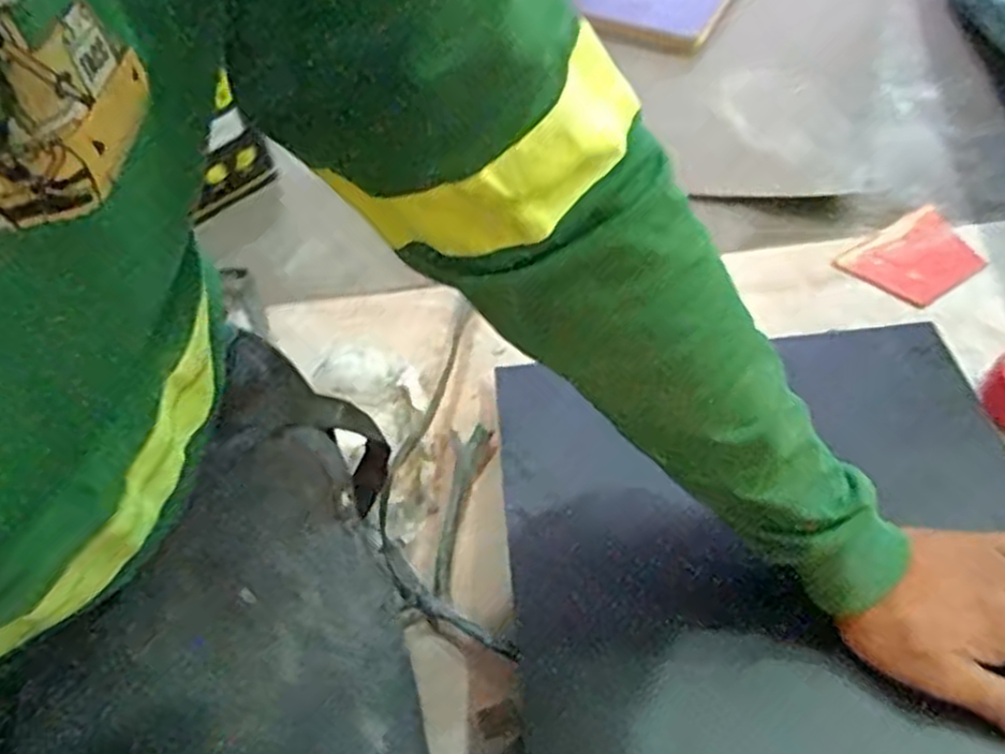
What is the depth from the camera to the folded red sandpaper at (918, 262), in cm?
71.6
